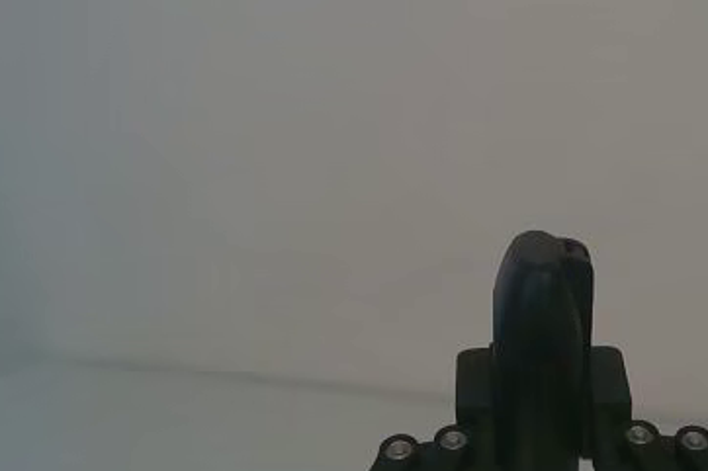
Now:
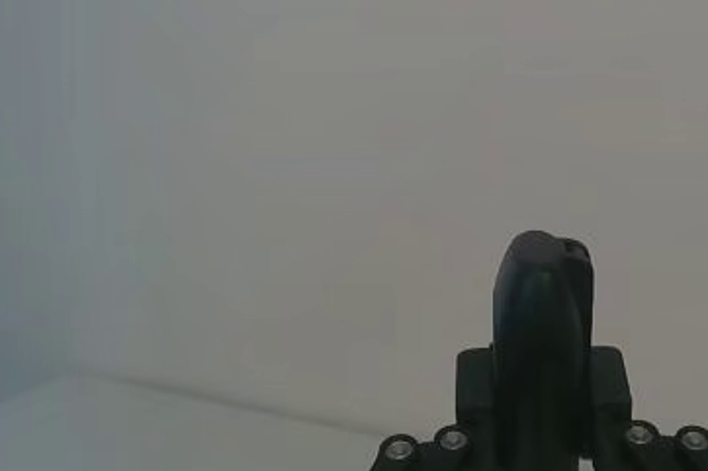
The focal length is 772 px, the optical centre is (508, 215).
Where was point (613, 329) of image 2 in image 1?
hidden
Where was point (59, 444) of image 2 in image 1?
[29, 423]
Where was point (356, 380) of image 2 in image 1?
[321, 337]
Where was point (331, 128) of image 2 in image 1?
[275, 90]
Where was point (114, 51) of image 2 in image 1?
[48, 29]
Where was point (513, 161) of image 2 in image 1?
[456, 109]
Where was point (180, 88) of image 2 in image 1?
[120, 62]
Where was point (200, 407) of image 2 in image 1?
[168, 377]
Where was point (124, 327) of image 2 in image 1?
[84, 306]
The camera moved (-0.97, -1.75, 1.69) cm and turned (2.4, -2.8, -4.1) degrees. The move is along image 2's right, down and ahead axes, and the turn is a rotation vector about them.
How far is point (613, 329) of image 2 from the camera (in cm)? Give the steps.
Same point in image 1: hidden, so can't triangulate
Depth by eye ≈ 58.2 cm
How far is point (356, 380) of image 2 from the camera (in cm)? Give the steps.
Same point in image 1: (321, 337)
Lens distortion: small
With the camera's turn undone = (321, 337) rotated by (-2.4, 2.8, 4.1) degrees = (350, 357)
Shift in y = 357 - 380 = -23 px
Pixels from centre = 357 - 215 = 142 px
Depth = (focal length * move down - pixels from centre * move ahead) / shift = (772 * (-1.75) - 142 * 1.69) / (-23) = (-1351 - 239.98) / (-23) = -1590.98 / (-23) = 69.2 cm
